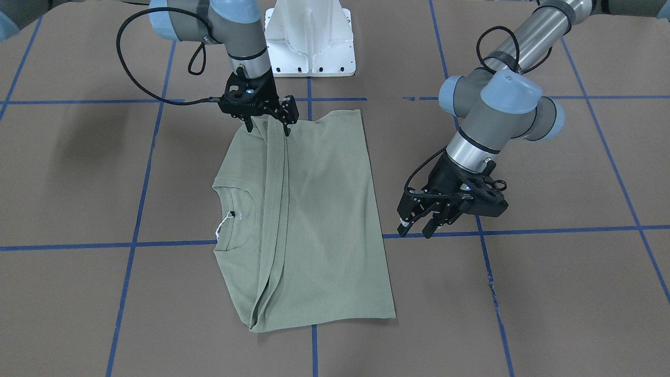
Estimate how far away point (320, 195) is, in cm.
87.1
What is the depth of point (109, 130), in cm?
92.7
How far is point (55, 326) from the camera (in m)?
0.74
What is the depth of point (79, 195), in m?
0.85
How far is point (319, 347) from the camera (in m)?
0.74
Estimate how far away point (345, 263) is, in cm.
79.0
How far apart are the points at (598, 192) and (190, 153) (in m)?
1.04
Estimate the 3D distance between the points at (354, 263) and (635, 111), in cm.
93.5
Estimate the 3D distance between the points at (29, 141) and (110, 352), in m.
0.58
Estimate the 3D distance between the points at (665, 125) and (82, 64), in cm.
165.1
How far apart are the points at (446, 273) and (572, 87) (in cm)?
71.0
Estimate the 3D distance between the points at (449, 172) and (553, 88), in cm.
69.1
